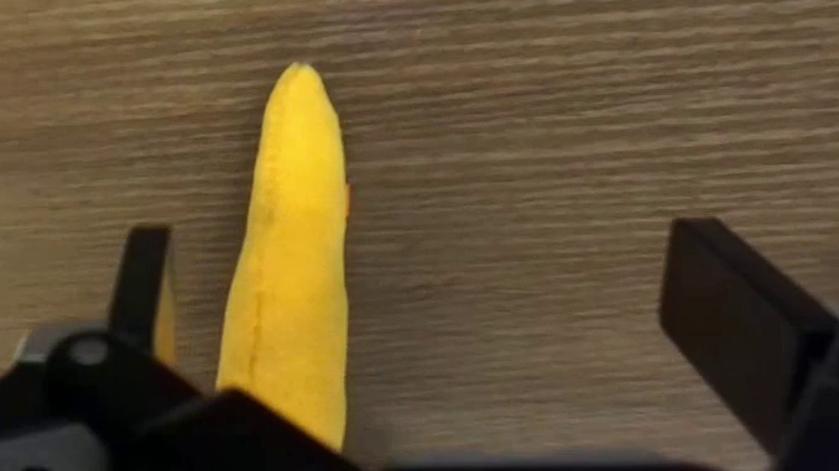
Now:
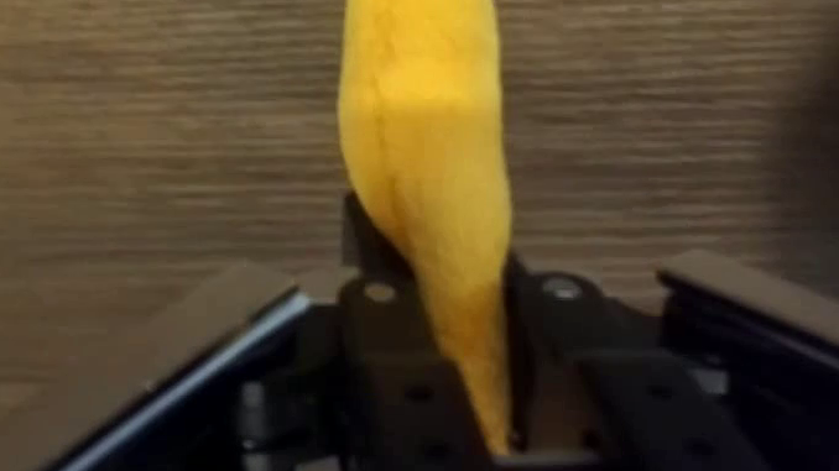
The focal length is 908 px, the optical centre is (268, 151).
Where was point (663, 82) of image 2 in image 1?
hidden
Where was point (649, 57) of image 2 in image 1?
hidden
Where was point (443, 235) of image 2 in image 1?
moved
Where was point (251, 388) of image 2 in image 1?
on the gripper
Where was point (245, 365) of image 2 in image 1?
on the gripper
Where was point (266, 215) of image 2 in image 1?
out of view
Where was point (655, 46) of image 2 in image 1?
hidden
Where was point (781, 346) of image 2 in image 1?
on the gripper
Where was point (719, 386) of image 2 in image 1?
on the gripper
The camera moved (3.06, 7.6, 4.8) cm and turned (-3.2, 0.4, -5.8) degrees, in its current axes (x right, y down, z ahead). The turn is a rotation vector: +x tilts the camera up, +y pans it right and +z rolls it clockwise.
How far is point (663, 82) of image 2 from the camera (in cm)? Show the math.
Same point in image 1: hidden, so can't triangulate
Depth ≈ 22.1 cm
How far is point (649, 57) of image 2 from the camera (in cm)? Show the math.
Same point in image 1: hidden, so can't triangulate
Depth ≈ 21.9 cm
